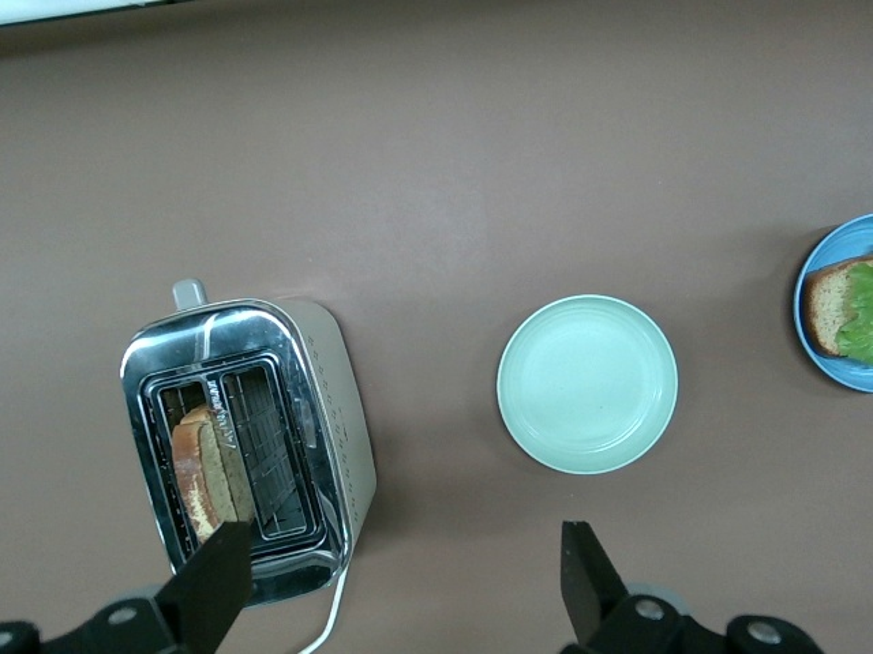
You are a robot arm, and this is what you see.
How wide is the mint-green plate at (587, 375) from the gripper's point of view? 19.9 cm
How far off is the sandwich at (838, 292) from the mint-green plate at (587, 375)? 28.1 cm
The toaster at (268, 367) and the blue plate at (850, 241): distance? 62.3 cm
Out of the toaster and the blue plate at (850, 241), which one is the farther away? the blue plate
